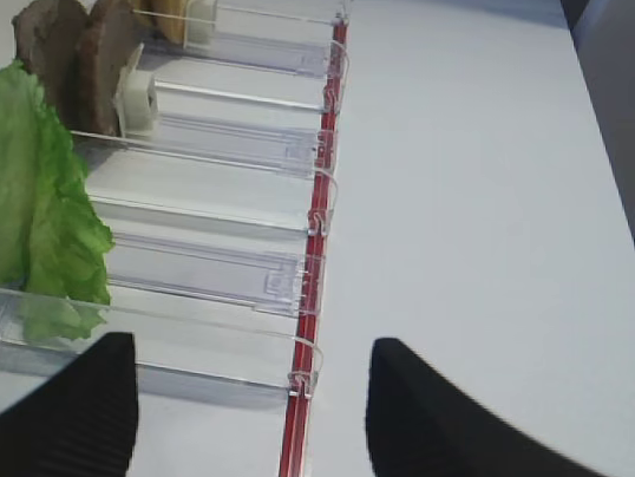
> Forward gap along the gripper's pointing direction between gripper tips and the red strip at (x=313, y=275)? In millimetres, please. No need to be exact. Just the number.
202
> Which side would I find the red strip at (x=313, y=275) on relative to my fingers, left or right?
right
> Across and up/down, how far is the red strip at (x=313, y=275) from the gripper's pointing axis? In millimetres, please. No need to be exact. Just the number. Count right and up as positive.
33, -72
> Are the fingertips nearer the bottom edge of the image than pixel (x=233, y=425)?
no
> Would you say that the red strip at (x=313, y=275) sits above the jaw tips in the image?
yes
